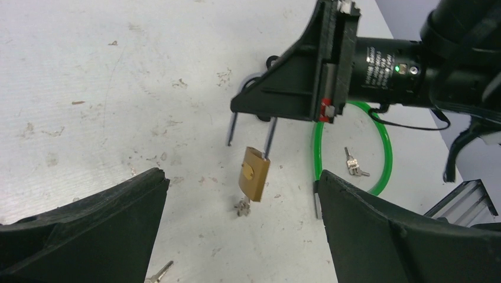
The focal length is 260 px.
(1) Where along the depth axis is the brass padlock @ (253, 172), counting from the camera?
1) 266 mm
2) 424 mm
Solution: 1
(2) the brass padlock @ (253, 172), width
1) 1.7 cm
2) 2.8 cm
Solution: 2
